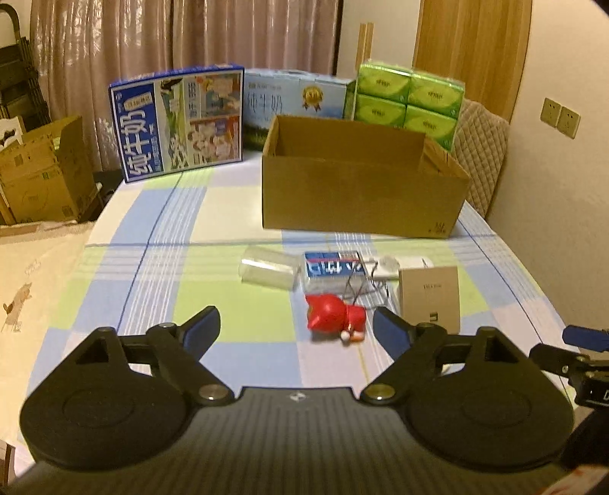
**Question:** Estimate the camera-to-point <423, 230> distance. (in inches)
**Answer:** 17.7

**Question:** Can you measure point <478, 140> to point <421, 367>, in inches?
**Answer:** 38.7

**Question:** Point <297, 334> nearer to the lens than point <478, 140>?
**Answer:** Yes.

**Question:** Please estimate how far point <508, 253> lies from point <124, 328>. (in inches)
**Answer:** 25.6

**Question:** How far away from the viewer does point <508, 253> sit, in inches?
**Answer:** 17.6

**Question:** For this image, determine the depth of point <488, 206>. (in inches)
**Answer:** 39.0

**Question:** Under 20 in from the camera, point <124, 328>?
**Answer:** Yes.

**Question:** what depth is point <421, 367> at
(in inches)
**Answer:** 2.7

